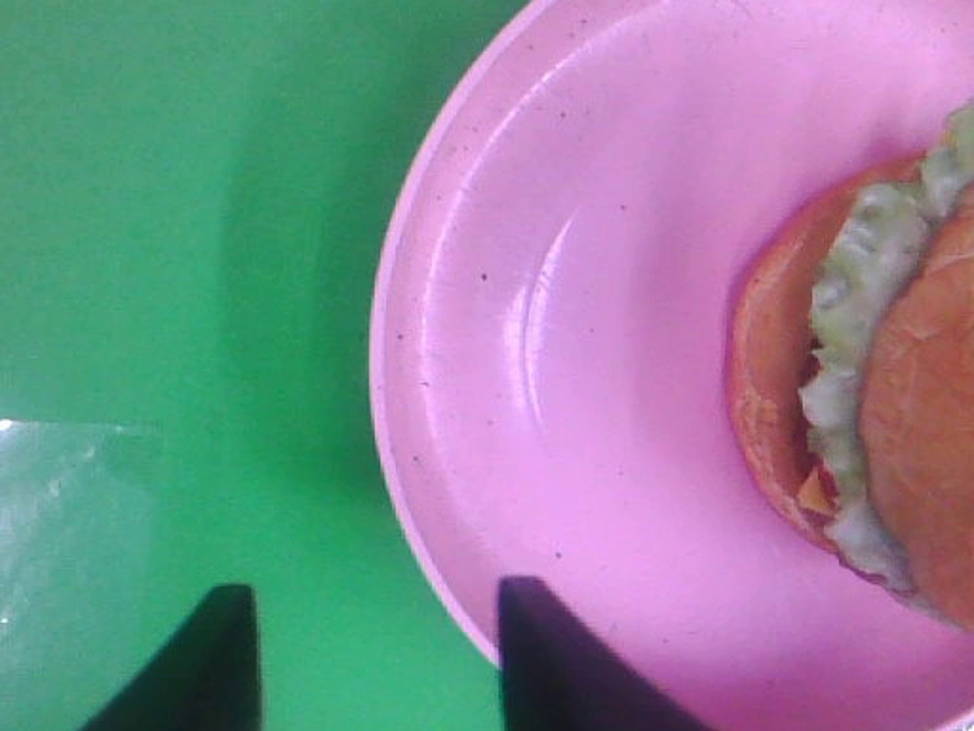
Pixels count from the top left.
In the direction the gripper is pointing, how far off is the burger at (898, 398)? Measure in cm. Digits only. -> 7.2
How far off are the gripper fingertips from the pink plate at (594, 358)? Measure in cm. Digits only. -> 13.3
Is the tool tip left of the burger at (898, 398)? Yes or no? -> Yes
